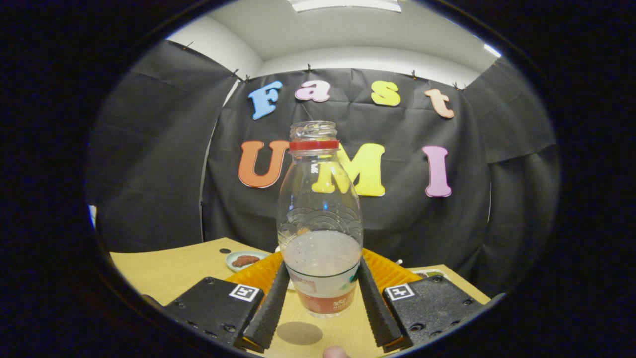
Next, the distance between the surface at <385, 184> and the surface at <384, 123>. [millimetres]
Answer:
About 392mm
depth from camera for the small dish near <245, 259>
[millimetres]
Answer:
About 527mm
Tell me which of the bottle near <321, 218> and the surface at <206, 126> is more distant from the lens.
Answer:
The surface at <206, 126>
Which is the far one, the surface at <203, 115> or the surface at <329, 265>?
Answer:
The surface at <203, 115>
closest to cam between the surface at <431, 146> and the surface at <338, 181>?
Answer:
The surface at <338, 181>
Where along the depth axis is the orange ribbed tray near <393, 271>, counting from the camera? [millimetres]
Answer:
About 94mm
